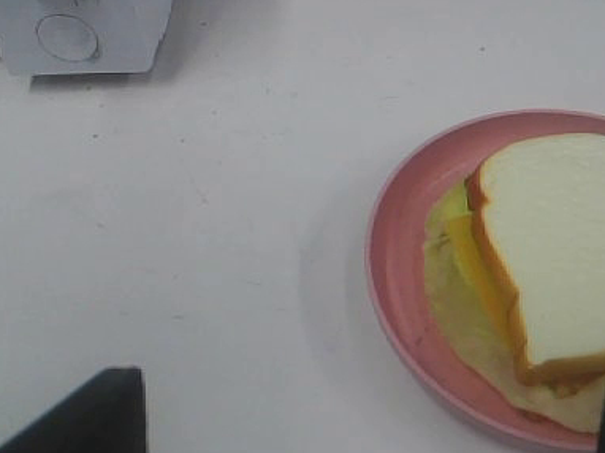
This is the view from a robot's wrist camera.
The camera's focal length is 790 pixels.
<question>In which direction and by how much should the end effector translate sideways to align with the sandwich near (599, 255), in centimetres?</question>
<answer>11.0 right</answer>
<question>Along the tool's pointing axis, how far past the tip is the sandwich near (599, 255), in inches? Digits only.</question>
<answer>9.3</answer>
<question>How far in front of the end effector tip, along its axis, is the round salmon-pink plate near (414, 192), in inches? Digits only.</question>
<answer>12.4</answer>
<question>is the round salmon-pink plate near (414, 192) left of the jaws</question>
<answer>no</answer>
